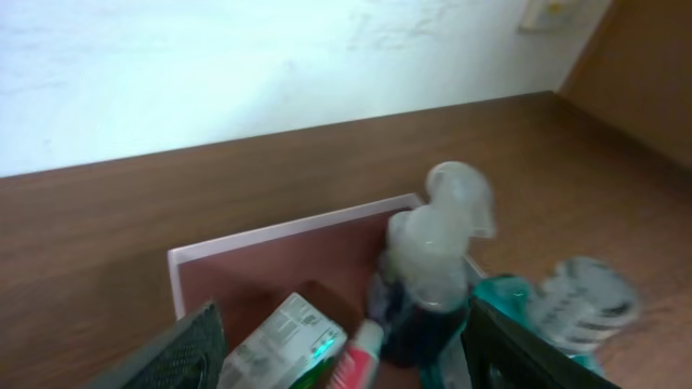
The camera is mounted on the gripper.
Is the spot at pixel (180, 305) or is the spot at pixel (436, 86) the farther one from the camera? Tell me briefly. the spot at pixel (436, 86)
